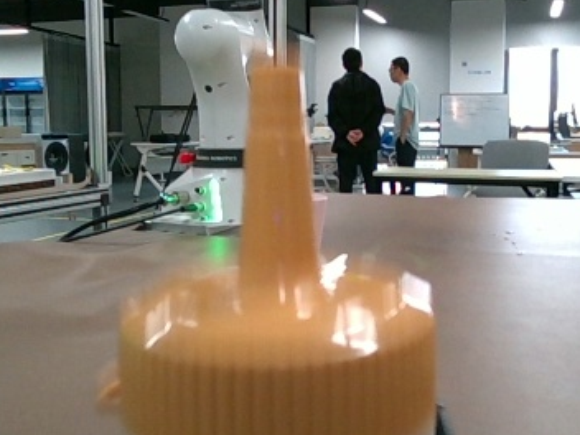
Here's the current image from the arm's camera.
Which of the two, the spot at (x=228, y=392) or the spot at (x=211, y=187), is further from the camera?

The spot at (x=211, y=187).

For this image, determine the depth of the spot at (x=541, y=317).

Roughly 629 millimeters.

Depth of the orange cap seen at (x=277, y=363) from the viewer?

Roughly 88 millimeters.

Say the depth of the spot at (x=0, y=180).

Roughly 1904 millimeters.

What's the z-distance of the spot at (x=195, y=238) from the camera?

Roughly 1111 millimeters.

